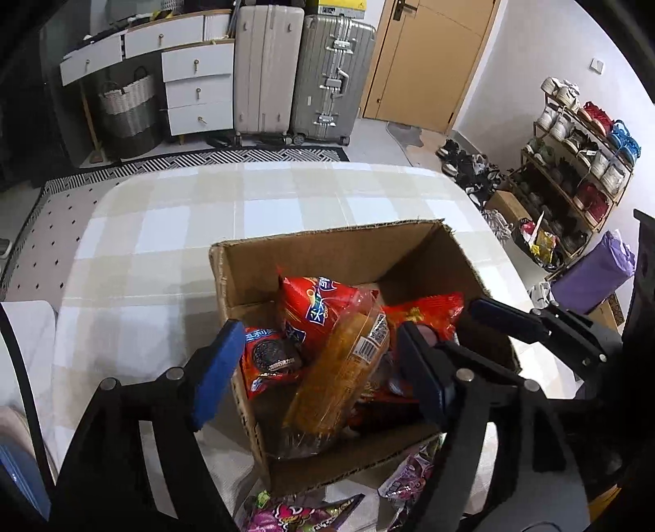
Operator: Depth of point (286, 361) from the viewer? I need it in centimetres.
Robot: 18 cm
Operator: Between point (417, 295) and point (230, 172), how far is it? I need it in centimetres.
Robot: 31 cm
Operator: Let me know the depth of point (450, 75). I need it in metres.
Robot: 1.40 m
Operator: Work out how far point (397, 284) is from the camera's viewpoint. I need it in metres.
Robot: 0.27 m
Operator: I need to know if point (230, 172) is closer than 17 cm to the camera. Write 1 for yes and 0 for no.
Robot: 0
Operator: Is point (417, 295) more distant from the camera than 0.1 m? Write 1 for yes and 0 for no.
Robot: 1
